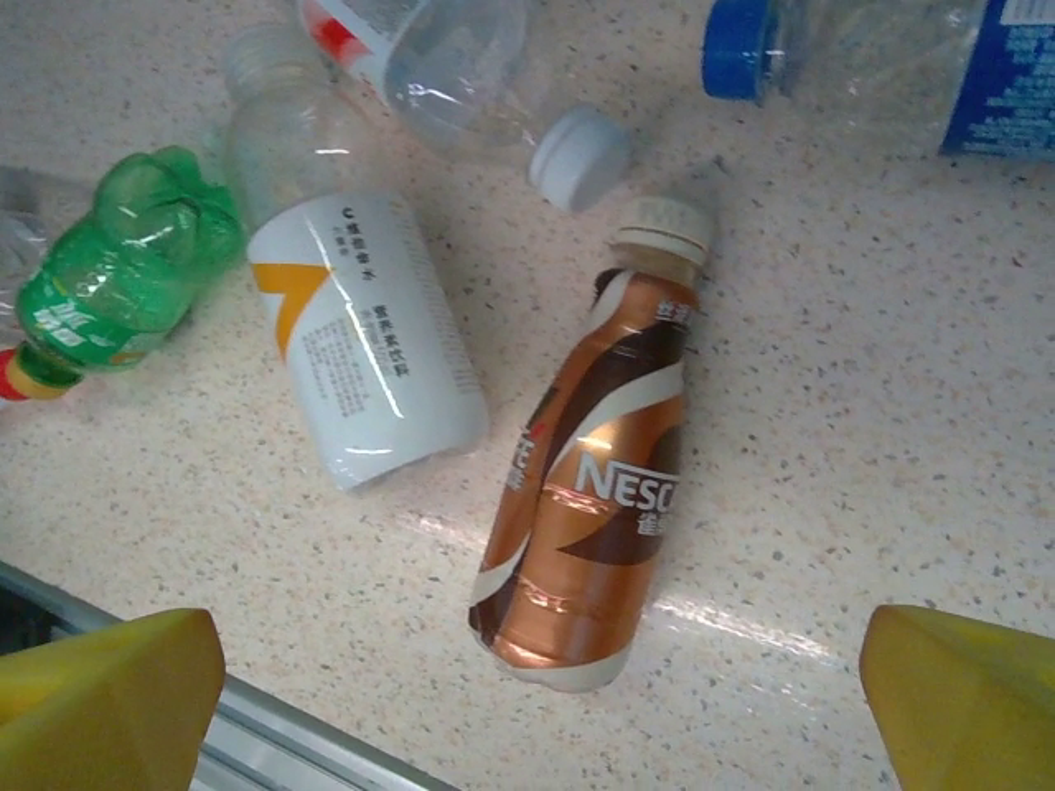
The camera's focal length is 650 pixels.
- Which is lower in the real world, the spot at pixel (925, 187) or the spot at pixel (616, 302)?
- The spot at pixel (925, 187).
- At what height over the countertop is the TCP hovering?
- 0.161 metres.
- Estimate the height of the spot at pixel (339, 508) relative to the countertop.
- 0.000 metres.
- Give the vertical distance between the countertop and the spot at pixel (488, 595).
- 0.056 metres.
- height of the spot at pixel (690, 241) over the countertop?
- 0.021 metres.
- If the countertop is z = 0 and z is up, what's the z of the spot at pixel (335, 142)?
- 0.038 metres.
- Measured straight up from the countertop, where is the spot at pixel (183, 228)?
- 0.042 metres.
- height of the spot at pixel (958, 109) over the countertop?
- 0.044 metres.
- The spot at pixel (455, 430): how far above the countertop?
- 0.048 metres.
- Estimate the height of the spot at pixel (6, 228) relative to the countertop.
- 0.042 metres.
